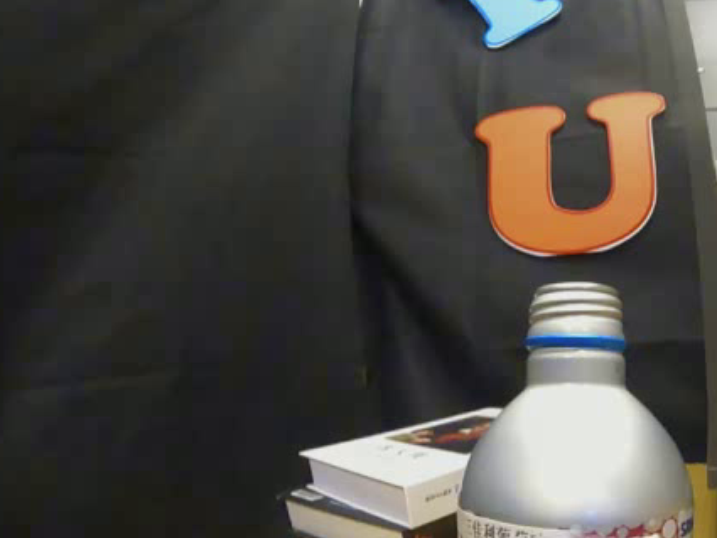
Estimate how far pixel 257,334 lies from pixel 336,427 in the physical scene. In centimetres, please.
21.4
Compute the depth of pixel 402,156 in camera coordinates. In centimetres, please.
93.8
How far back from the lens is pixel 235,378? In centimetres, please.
81.0
